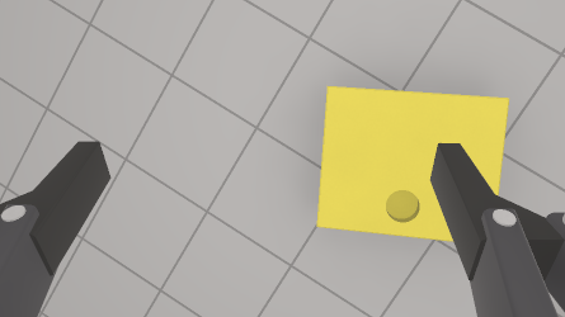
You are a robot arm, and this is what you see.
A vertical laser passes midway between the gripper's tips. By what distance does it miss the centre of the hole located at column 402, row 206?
~2 inches
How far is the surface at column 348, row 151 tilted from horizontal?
~0 deg
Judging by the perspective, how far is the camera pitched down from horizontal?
~78 deg
